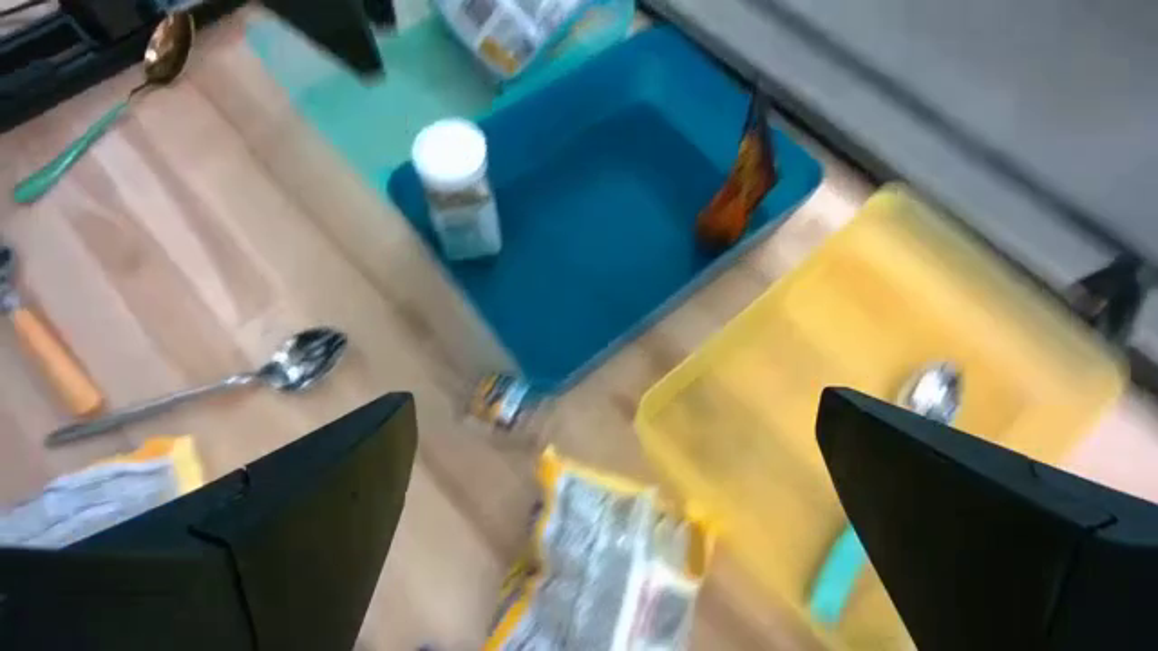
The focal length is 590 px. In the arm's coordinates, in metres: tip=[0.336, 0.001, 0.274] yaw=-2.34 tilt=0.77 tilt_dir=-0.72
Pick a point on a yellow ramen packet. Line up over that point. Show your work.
Yellow ramen packet: at (601, 586)
Where the gripper would land: (612, 526)
Error right in the image ≈ -0.005 m
Error up in the image ≈ -0.032 m
Image right, in the arm's axes = (cos(yaw), sin(yaw)) = (cos(-2.34), sin(-2.34)) = (-0.696, -0.718)
Image up, in the arm's axes = (-sin(yaw), cos(yaw)) = (0.718, -0.696)
Move = error right × image right + error up × image up = -0.005 × (-0.696, -0.718) + (-0.032) × (0.718, -0.696) = (-0.019, 0.026) m
Goal = tip + move = (0.336, 0.001) + (-0.019, 0.026) = (0.317, 0.027) m
Distance to move = √((-0.019)² + 0.026²) = 0.032 m
Lined up before moving (within 0.02 m)? 0.032 ≥ 0.02, so no
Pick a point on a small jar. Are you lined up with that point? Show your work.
Small jar: at (447, 152)
Where the gripper would land: (612, 526)
Error right in the image ≈ -0.096 m
Error up in the image ≈ 0.206 m
Image right, in the arm's axes = (cos(yaw), sin(yaw)) = (cos(-2.34), sin(-2.34)) = (-0.696, -0.718)
Image up, in the arm's axes = (-sin(yaw), cos(yaw)) = (0.718, -0.696)
Move = error right × image right + error up × image up = -0.096 × (-0.696, -0.718) + 0.206 × (0.718, -0.696) = (0.215, -0.074) m
Goal = tip + move = (0.336, 0.001) + (0.215, -0.074) = (0.551, -0.073) m
Distance to move = √(0.215² + (-0.074)²) = 0.227 m
Lined up (within 0.02 m)? 0.227 ≥ 0.02, so no
